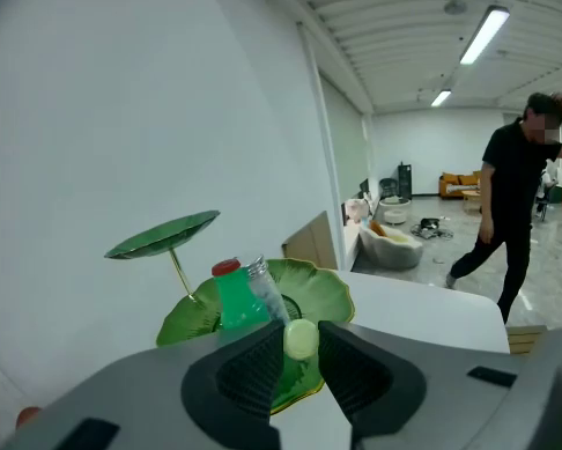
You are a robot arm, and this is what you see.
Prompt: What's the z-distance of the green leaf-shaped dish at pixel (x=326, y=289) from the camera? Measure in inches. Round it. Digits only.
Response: 7

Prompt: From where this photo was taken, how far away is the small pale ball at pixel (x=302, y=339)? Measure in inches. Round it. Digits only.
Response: 4

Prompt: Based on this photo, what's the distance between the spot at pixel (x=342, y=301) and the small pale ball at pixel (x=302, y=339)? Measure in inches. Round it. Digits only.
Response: 3

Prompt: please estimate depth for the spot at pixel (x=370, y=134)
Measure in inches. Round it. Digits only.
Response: 167

